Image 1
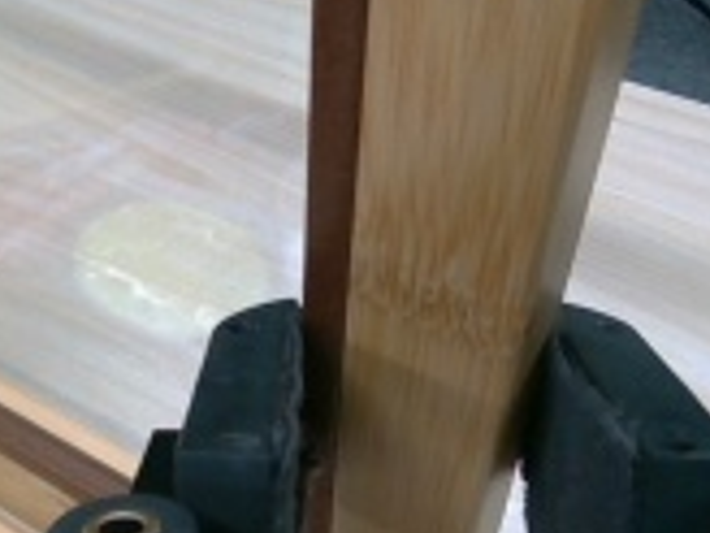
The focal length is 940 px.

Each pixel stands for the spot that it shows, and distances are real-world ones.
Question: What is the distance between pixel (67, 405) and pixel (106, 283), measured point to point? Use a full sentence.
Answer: The estimated distance from pixel (106, 283) to pixel (67, 405) is 46 mm.

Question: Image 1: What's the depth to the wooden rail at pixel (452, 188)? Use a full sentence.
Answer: The distance from the camera to the wooden rail at pixel (452, 188) is 78 mm.

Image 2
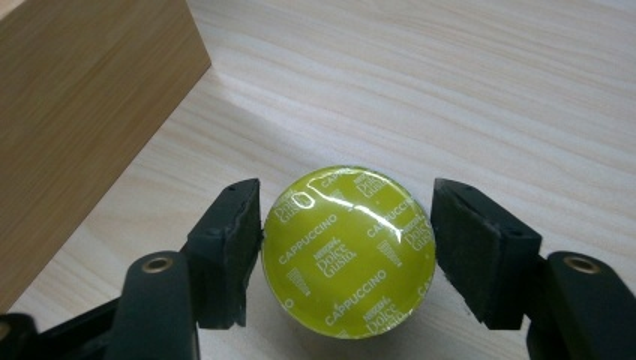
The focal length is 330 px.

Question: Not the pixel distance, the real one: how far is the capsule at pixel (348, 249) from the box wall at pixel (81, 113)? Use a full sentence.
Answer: Between the capsule at pixel (348, 249) and the box wall at pixel (81, 113), the distance is 111 mm.

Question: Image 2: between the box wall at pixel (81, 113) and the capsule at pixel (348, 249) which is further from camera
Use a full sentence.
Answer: Of the box wall at pixel (81, 113) and the capsule at pixel (348, 249), the camera is farther from the box wall.

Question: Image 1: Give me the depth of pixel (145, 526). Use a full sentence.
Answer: Looking through the camera, pixel (145, 526) is about 67 mm away.

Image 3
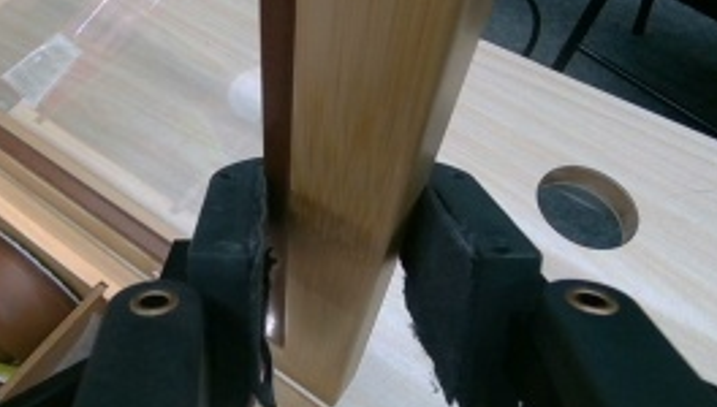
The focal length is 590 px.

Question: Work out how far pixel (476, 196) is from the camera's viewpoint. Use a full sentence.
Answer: The range from the camera to pixel (476, 196) is 90 mm.

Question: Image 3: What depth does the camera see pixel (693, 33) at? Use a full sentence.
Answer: The range from the camera to pixel (693, 33) is 1404 mm.

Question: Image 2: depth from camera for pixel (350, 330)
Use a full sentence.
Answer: Pixel (350, 330) has a depth from the camera of 84 mm.

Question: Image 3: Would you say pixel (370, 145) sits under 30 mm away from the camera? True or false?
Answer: False

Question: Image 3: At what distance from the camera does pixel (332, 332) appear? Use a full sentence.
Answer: The z-distance from the camera to pixel (332, 332) is 131 mm.

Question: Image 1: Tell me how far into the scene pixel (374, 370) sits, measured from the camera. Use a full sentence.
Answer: Pixel (374, 370) has a depth from the camera of 91 mm.

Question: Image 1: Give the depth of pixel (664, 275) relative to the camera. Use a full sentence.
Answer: The distance between the camera and pixel (664, 275) comes out to 294 mm.

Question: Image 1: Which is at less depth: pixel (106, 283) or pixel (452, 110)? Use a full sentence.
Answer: For pixel (106, 283) versus pixel (452, 110), closer to the camera is pixel (452, 110).

